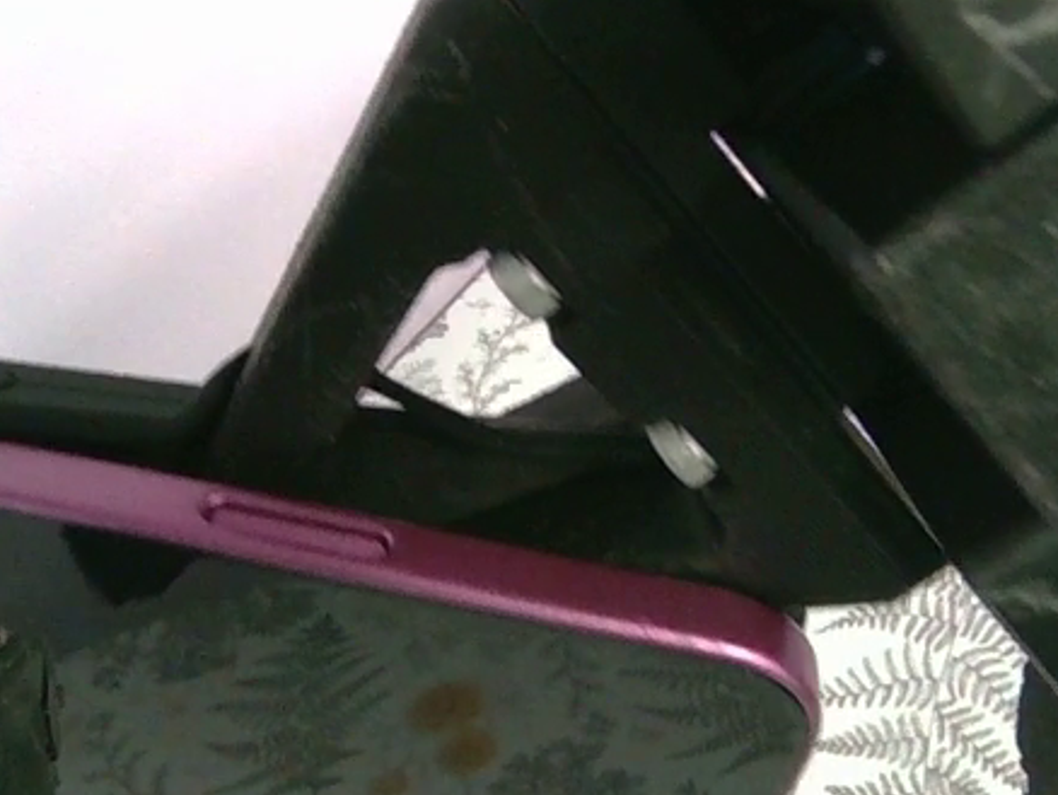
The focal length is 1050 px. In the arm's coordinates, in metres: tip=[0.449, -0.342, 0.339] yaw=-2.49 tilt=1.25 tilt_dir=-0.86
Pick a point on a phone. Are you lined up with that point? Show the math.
Phone: pixel (407, 709)
Going straight down, the gripper lands at: (534, 692)
Gap right in the picture ~ -0.012 m
Gap up in the picture ~ 0.000 m
Picture right, in the arm's axes = (cos(yaw), sin(yaw)) = (cos(-2.49), sin(-2.49)) = (-0.795, -0.606)
Picture up, in the arm's axes = (-sin(yaw), cos(yaw)) = (0.606, -0.795)
Move = gap right * picture right + gap up * picture up = -0.012 * (-0.795, -0.606) + 0.000 * (0.606, -0.795) = (0.010, 0.007) m
New position = tip + move = (0.449, -0.342) + (0.010, 0.007) = (0.459, -0.335) m
Length of the move = sqrt(0.010**2 + 0.007**2) = 0.012 m
Lined up (within 0.02 m)? 0.012 < 0.02, so yes
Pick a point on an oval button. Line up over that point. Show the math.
Oval button: pixel (327, 540)
Going straight down, the gripper lands at: (534, 692)
Gap right in the picture ~ -0.016 m
Gap up in the picture ~ 0.009 m
Picture right, in the arm's axes = (cos(yaw), sin(yaw)) = (cos(-2.49), sin(-2.49)) = (-0.795, -0.606)
Picture up, in the arm's axes = (-sin(yaw), cos(yaw)) = (0.606, -0.795)
Move = gap right * picture right + gap up * picture up = -0.016 * (-0.795, -0.606) + 0.009 * (0.606, -0.795) = (0.018, 0.003) m
New position = tip + move = (0.449, -0.342) + (0.018, 0.003) = (0.467, -0.339) m
Length of the move = sqrt(0.018**2 + 0.003**2) = 0.018 m
Lined up before moving (within 0.02 m)? 0.018 < 0.02, so yes
